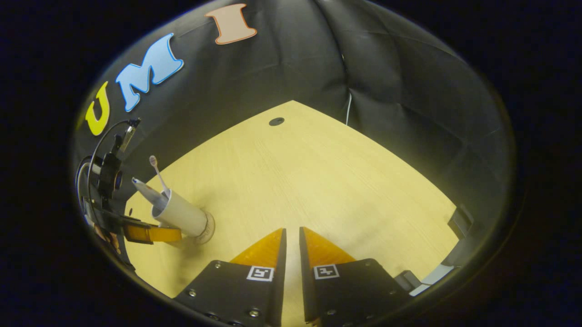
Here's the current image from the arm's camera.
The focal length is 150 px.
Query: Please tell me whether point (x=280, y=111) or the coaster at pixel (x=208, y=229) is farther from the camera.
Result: point (x=280, y=111)
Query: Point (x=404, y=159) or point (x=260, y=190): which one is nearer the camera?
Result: point (x=260, y=190)
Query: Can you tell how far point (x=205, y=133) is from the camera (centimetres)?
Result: around 48.6cm
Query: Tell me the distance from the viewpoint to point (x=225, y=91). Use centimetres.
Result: around 41.1cm
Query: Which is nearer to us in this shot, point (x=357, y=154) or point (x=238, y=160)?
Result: point (x=357, y=154)
